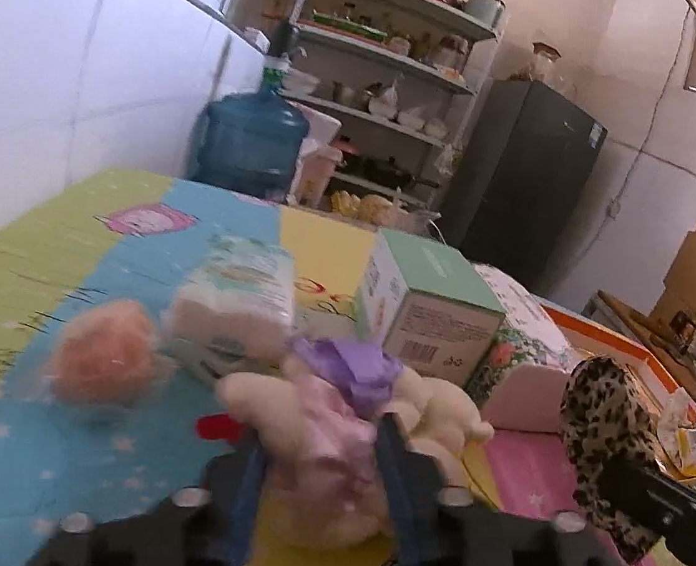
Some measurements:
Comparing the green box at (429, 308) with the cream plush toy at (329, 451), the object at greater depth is the green box.
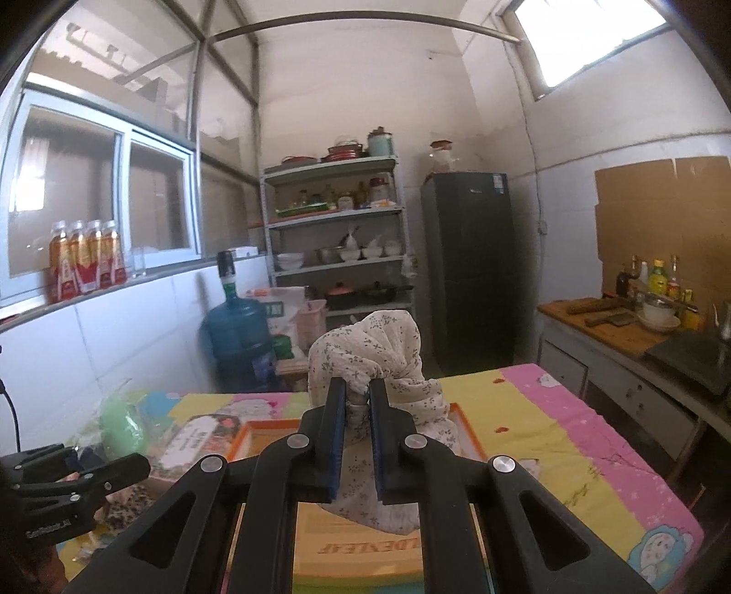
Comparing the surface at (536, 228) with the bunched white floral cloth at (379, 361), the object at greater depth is the surface at (536, 228).
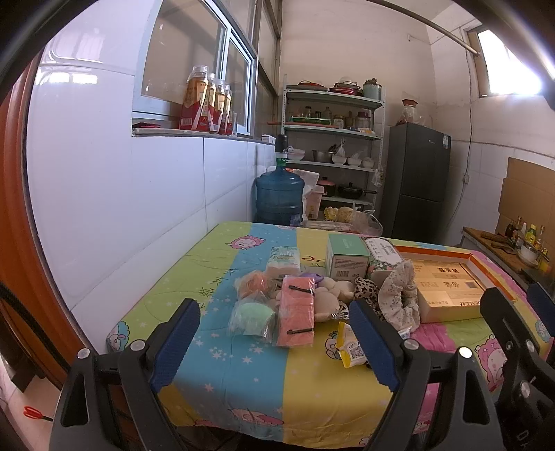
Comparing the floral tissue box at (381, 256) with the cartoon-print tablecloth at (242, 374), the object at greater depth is the floral tissue box.
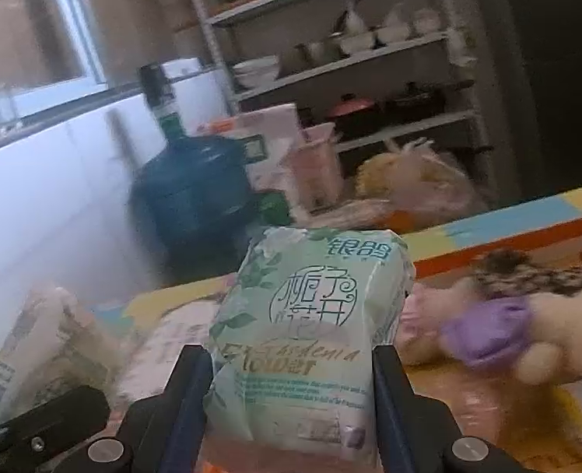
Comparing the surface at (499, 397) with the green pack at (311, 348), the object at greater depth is the surface at (499, 397).
